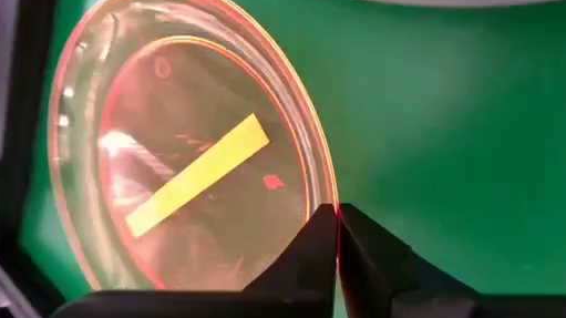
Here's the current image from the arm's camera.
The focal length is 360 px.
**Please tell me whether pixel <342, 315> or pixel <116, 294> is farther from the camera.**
pixel <342, 315>

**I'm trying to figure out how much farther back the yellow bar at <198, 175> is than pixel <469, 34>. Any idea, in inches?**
about 2.1 in

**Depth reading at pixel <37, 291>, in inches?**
about 9.7 in

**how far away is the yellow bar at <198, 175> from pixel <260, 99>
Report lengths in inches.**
about 1.8 in

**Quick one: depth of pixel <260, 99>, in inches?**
about 5.4 in

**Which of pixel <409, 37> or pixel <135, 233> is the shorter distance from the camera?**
pixel <409, 37>

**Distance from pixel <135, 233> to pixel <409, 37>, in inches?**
about 6.0 in

